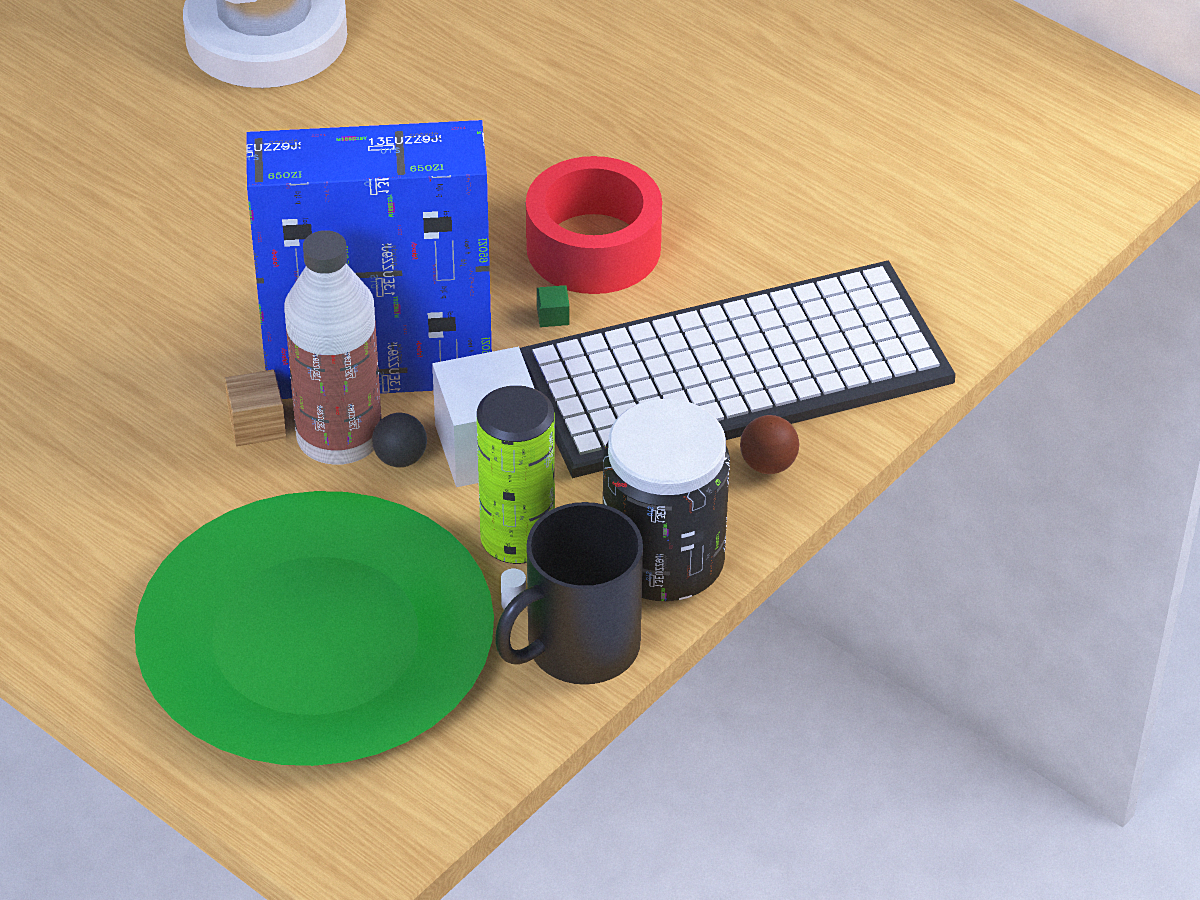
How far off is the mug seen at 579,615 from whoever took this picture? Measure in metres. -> about 2.12 meters
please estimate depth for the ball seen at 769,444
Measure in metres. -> about 2.28 meters
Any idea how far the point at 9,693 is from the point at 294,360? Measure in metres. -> about 0.31 meters
